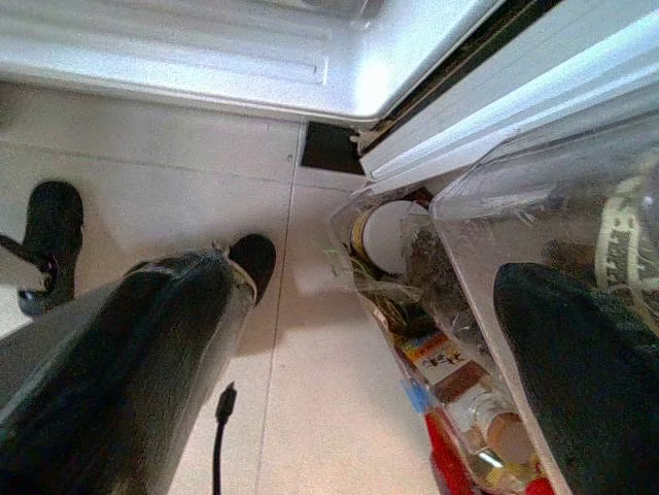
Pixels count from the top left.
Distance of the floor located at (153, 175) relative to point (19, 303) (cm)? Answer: ~25.1 cm
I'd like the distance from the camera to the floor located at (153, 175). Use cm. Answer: ~61.6 cm
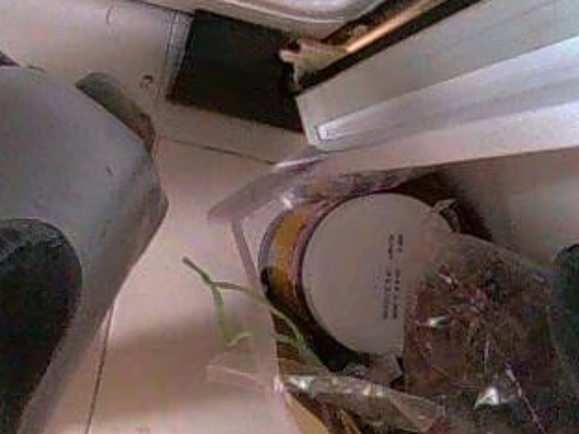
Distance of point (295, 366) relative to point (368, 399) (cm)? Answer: ~7.2 cm
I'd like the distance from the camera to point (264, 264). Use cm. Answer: ~57.6 cm
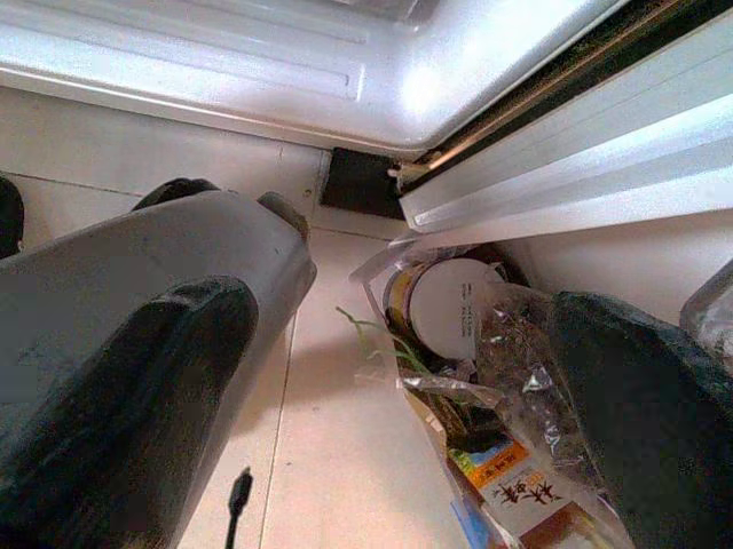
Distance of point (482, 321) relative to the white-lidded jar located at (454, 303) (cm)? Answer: ~3.5 cm
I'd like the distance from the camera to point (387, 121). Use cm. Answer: ~47.3 cm
